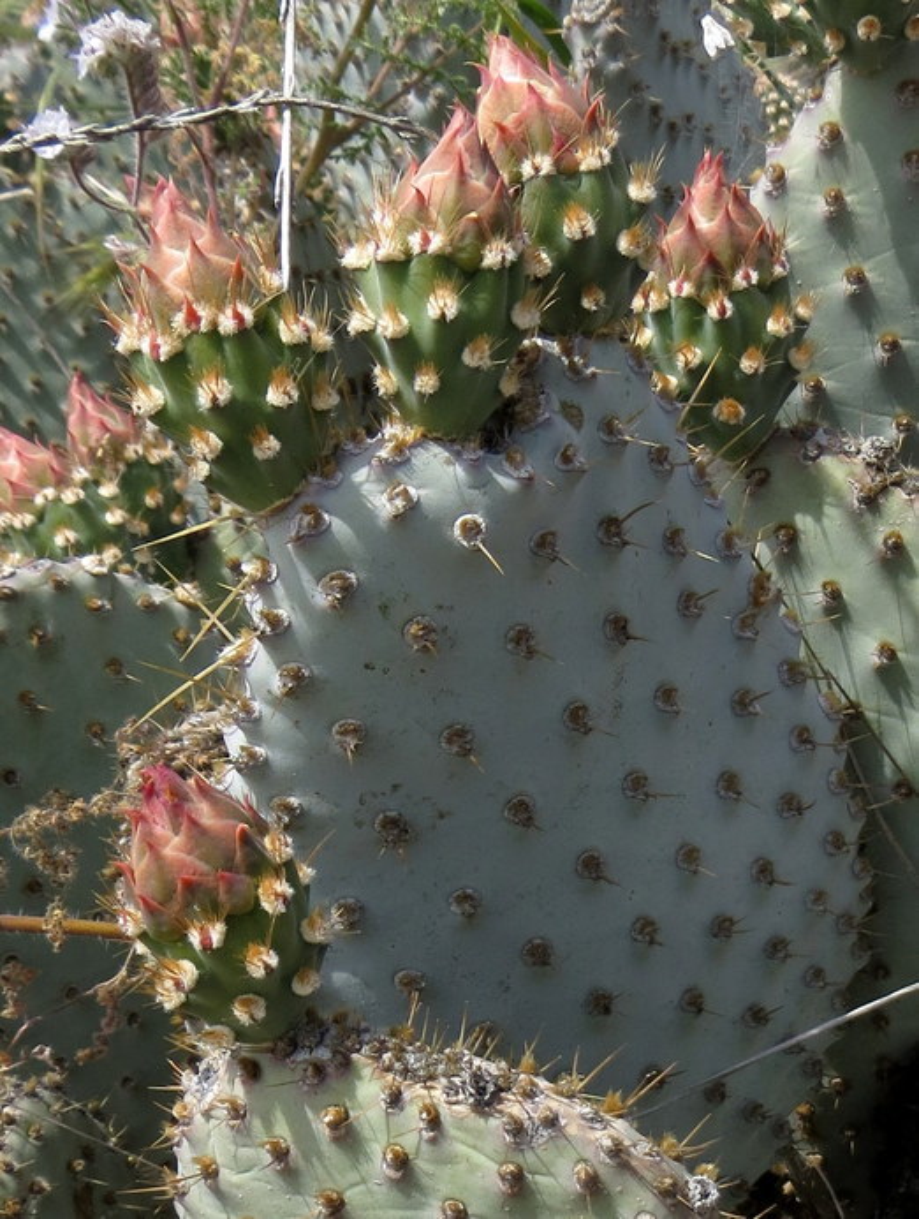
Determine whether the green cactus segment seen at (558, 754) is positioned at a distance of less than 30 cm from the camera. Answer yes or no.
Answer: No.
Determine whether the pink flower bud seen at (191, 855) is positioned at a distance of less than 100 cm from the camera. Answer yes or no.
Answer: Yes.
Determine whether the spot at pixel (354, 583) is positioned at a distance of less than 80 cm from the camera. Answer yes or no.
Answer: Yes.
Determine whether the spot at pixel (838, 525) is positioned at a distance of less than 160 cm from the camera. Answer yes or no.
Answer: Yes.
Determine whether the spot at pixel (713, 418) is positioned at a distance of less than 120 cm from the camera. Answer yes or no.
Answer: Yes.
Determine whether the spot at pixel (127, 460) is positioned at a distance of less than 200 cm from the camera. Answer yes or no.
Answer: Yes.
